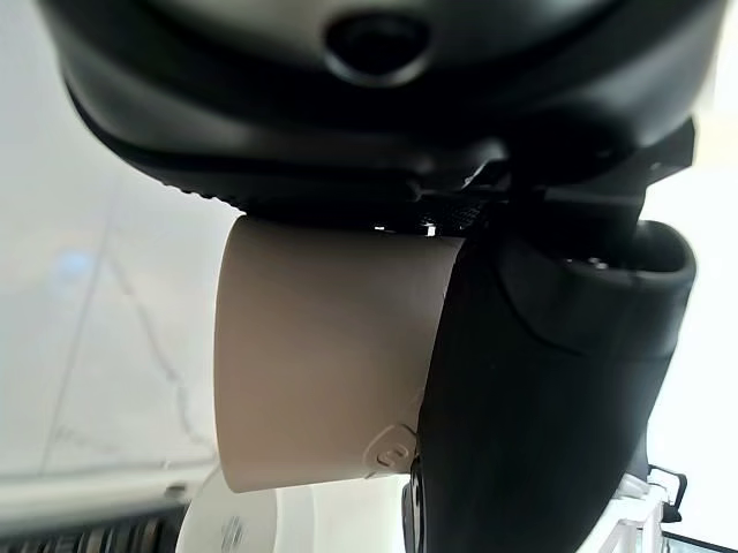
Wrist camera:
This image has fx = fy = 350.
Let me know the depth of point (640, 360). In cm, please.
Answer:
about 5.6 centimetres
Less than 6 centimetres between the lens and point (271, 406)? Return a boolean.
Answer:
false
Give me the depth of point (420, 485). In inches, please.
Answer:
about 3.2 inches
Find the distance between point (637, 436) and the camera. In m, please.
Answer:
about 0.061 metres
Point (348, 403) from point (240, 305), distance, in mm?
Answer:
about 34 millimetres
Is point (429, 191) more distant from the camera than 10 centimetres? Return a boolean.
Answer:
false
